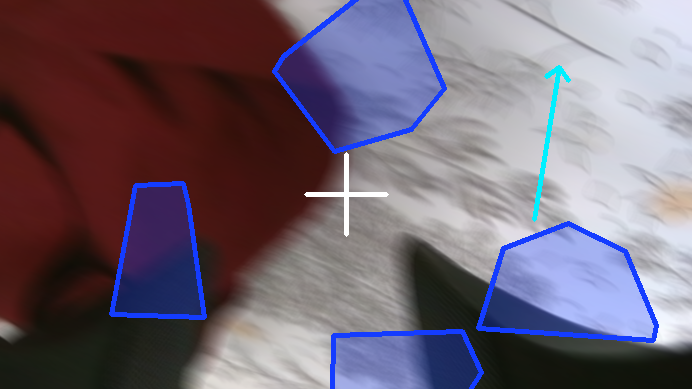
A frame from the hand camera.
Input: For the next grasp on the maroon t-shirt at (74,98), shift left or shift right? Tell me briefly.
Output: Hmm, left.
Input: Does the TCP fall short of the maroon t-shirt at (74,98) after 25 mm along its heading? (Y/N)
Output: Y
